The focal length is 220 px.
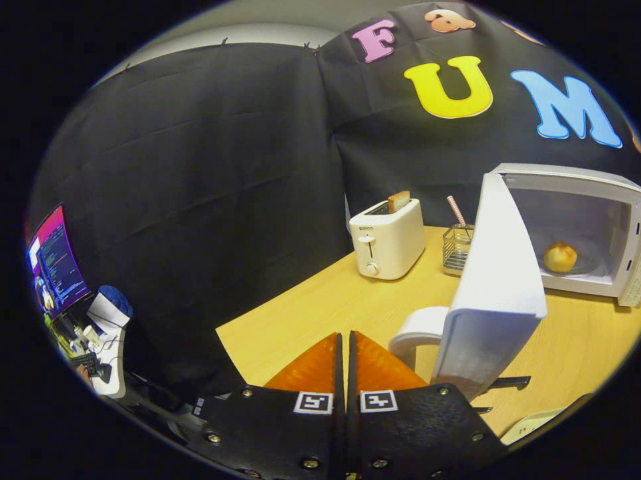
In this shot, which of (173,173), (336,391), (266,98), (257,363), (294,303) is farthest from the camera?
(266,98)

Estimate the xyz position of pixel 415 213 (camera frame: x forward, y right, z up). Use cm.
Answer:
(48.5, 22.5, 7.6)

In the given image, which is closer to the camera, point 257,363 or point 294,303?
point 257,363

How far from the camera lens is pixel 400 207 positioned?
18.48 inches

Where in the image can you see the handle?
(416, 331)

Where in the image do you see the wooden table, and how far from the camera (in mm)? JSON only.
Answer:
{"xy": [327, 306], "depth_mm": 448}

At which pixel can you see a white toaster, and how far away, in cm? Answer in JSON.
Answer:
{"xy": [386, 240], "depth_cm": 42.2}

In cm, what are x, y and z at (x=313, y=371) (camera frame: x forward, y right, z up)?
(9.0, -0.6, -7.4)

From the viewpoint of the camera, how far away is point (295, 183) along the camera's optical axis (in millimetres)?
835

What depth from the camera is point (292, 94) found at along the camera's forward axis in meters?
0.75

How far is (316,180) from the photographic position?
2.877 feet

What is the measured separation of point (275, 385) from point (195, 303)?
0.78 metres

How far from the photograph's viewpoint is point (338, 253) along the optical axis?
0.99 metres

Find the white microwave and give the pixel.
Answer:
(621, 234)

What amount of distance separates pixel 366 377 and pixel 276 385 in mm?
42

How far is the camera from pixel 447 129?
536 mm

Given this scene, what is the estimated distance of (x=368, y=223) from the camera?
43.3 cm

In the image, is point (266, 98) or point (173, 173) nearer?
point (173, 173)

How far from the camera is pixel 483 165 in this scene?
0.50m

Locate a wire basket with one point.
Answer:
(458, 247)

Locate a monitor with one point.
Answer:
(57, 263)

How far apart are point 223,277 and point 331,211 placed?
538mm

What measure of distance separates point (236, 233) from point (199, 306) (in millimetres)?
346
